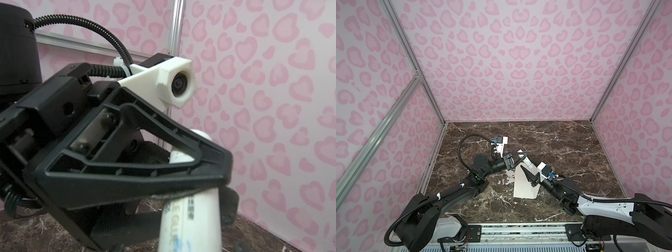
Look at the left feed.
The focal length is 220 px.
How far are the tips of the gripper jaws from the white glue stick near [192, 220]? 0.6 inches.
